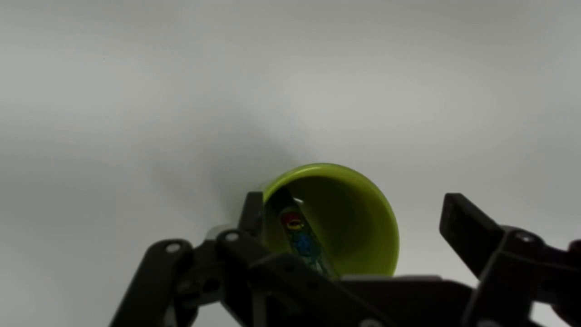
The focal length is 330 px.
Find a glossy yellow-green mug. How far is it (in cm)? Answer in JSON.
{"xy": [346, 208], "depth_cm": 24.1}
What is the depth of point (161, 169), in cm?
25.8
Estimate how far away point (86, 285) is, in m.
0.244
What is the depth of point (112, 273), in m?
0.247
